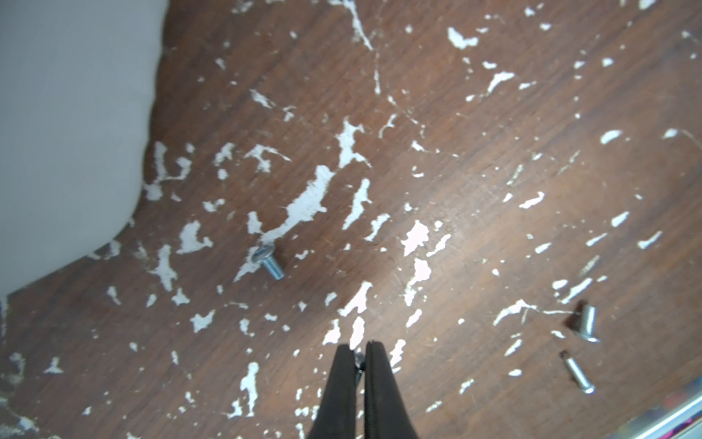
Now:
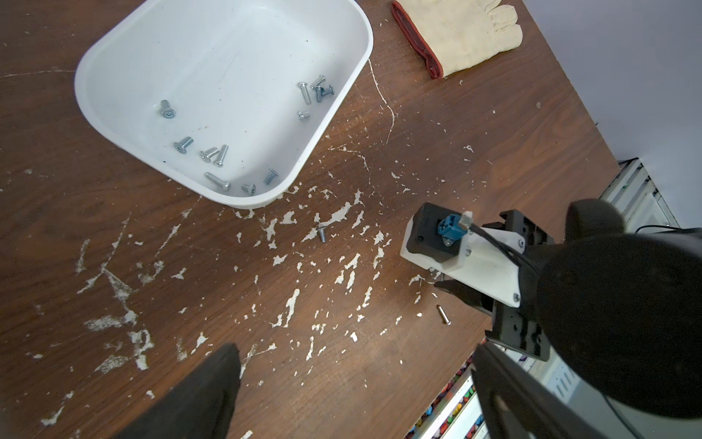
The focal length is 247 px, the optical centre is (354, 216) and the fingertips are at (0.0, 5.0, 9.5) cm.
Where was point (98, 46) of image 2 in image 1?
out of view
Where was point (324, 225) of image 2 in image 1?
[276, 238]
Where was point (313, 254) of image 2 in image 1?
[266, 300]
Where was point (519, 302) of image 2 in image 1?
out of view
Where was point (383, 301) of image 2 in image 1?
[431, 360]
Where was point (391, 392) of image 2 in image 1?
out of view
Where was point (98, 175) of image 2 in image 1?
out of view
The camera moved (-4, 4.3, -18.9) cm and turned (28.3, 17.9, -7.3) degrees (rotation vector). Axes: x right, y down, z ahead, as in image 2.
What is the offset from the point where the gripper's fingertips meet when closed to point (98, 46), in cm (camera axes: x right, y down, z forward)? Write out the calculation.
Match in image 1: out of view, so can't triangulate
Depth by eye: about 17.3 cm
Right of the camera: about -18.0 cm
Down from the camera: about -11.2 cm
Offset = (right, down, depth) - fingertips = (-18.0, -11.2, 17.3) - (0.0, 5.0, 9.5) = (-18.0, -16.2, 7.8) cm
If I closed now, would that point be between the fingertips? no
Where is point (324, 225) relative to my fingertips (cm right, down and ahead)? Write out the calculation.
Match in image 1: (276, 238)
Lens distortion: small
Without the rotation = (276, 238) rotated by (-28.3, -17.9, 7.3) degrees = (135, 377)
Parallax in x = 135 - 324 = -189 px
Pixels from centre = 135 - 354 = -219 px
Depth = (focal length * move right - pixels from centre * move ahead) / parallax = (247 * (-4) - (-219) * (-18.9)) / (-189) = (-988 - 4139.1) / (-189) = -5127.1 / (-189) = 27.1 cm
Right of the camera = (x - centre x) * depth / focal length = (324 - 354) * 27.1 / 247 = -3.3 cm
Down from the camera = (y - centre y) * depth / focal length = (225 - 216) * 27.1 / 247 = 1.0 cm
Offset = (right, down, depth) - fingertips = (-3.3, 1.0, 27.1) - (0.0, 5.0, 9.5) = (-3.3, -4.0, 17.6) cm
If I closed now, would that point be between the fingertips? no
